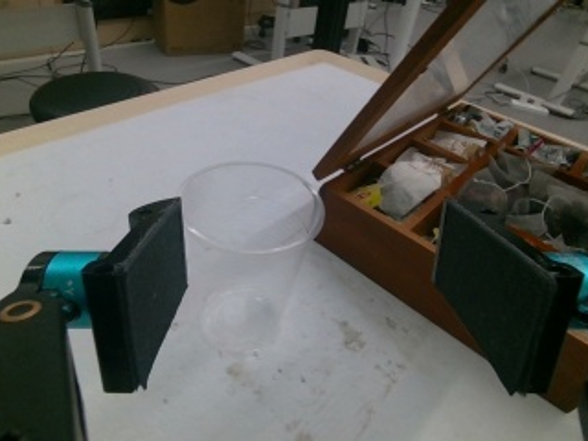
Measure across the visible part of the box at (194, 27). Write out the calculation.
Actual size ≈ 54.6 cm
Opposite edges: (155, 27), (243, 27)
Size in the image = 243 - 155 = 88 px
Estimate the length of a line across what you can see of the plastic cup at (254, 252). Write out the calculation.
Actual size ≈ 10.5 cm
Opposite edges: (249, 163), (261, 347)
Size in the image = √((261 - 249)² + (347 - 163)²) = 184 px
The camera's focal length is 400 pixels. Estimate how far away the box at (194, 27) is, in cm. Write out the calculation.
Depth = focal length · actual size / size in the image = 400 · 54.6 / 88 = 248.2 cm
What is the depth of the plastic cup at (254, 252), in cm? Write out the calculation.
Depth = focal length · actual size / size in the image = 400 · 10.5 / 184 = 22.8 cm
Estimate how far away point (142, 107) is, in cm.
46.3
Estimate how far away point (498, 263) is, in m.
0.08
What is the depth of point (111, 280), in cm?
7.1
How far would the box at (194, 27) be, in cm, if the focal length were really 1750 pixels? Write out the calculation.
Depth = focal length · actual size / size in the image = 1750 · 54.6 / 88 = 1085.8 cm
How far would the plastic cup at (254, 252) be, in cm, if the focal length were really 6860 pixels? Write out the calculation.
Depth = focal length · actual size / size in the image = 6860 · 10.5 / 184 = 391.5 cm
